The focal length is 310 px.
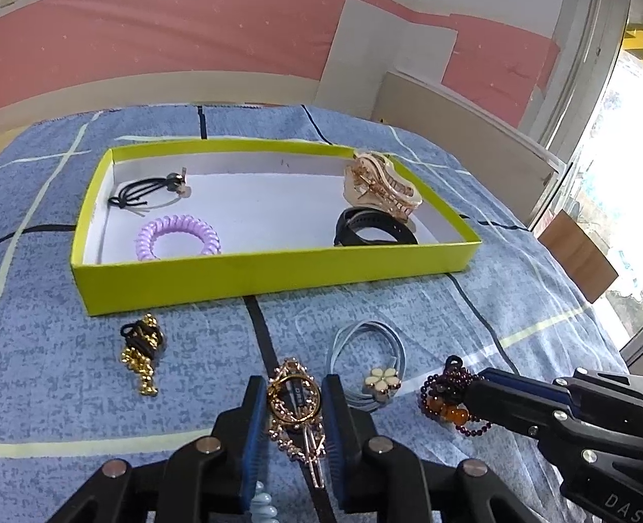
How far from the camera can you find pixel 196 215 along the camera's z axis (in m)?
0.207

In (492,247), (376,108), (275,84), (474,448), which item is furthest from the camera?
(376,108)

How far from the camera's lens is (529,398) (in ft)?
0.342

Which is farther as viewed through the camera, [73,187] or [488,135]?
[488,135]

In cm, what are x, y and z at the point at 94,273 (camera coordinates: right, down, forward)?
(-9.9, 0.2, 11.2)

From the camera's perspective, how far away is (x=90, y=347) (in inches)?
4.50

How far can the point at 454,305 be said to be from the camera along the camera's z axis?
0.214 meters

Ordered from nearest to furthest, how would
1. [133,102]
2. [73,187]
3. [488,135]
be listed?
[73,187] → [488,135] → [133,102]

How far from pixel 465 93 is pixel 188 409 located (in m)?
1.298

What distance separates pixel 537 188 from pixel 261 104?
1140 mm

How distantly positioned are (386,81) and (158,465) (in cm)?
160.4

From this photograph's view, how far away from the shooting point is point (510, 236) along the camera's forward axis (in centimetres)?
36.8

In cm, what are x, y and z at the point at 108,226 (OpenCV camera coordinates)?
(-14.3, -2.9, 17.6)

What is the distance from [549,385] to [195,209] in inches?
9.58

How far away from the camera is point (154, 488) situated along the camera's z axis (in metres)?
0.055

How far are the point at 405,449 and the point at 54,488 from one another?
0.431 ft

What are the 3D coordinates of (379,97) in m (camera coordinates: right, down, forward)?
(0.299, -0.817, 1.387)

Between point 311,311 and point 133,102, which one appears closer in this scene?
point 311,311

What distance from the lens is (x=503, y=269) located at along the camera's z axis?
0.285 metres

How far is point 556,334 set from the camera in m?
0.238

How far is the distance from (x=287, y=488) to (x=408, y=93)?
144.3 centimetres

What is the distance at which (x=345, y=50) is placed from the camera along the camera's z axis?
119.7cm

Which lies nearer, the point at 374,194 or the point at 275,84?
the point at 374,194
